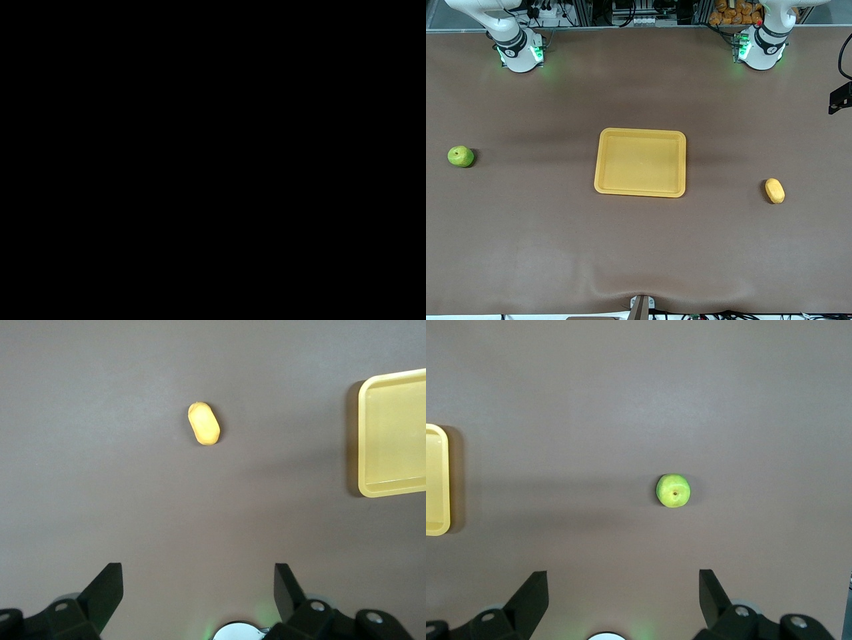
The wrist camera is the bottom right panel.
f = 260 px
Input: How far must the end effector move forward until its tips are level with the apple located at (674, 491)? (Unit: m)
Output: 0.430 m.
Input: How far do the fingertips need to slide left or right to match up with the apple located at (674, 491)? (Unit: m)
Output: 0.091 m to the right.
